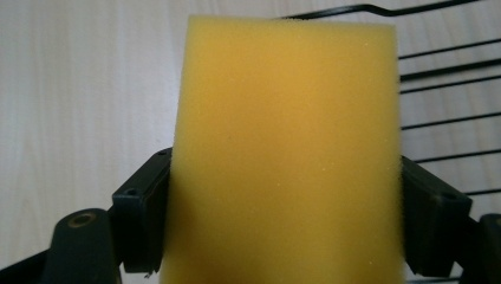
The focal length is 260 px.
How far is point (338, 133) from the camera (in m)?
0.07
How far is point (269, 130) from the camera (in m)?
0.07
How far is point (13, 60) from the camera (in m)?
0.20
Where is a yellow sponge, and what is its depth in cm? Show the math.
Location: (284, 215)
Endpoints: (174, 150), (398, 150)
Size in pixels = 398 - 174 = 224 px
Actual size ≈ 6.1 cm
Distance = focal length × actual size / size in pixels = 260 × 6.1 / 224 = 7.1 cm
